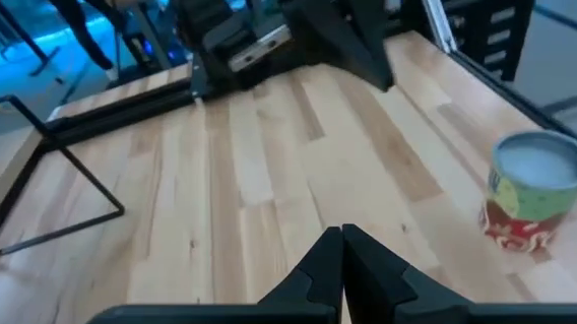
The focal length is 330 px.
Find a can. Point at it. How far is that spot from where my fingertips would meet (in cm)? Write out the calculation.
Where the fingertips would meet: pixel (339, 240), depth ≈ 11.0 cm
Can: pixel (541, 173), depth ≈ 25.1 cm
Ahead = object depth - fingertip depth = 25.1 - 11.0 = 14.1 cm
Right of the fingertips ≈ 16.9 cm
Down from the fingertips ≈ -2.6 cm
Total distance = sqrt(ahead^2 + right^2 + down^2) = sqrt(14.1^2 + 16.9^2 + (-2.6)^2) = 22.2 cm
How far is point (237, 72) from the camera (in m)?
0.25
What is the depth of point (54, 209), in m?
0.48
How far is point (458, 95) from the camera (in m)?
0.45
